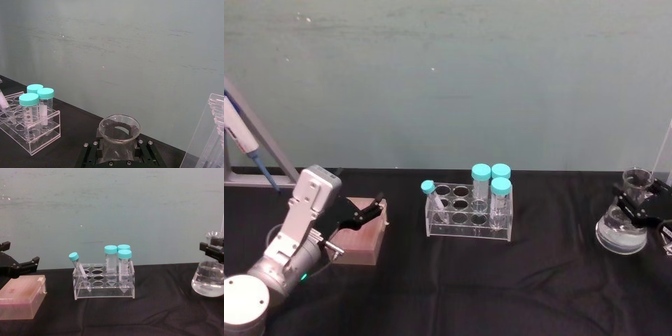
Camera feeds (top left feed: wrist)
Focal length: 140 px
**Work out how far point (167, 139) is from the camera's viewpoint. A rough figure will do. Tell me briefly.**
The camera is separated from point (167, 139) by 30 inches.

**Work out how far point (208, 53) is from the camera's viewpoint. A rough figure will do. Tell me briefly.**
The camera is separated from point (208, 53) by 22 inches.

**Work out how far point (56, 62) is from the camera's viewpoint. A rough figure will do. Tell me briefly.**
The camera is separated from point (56, 62) by 38 inches.

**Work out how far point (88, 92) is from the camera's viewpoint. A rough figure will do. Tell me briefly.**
The camera is separated from point (88, 92) by 36 inches.

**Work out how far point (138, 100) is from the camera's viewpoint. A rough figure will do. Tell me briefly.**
The camera is separated from point (138, 100) by 30 inches.

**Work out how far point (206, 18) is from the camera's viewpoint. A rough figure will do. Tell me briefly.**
The camera is separated from point (206, 18) by 21 inches.

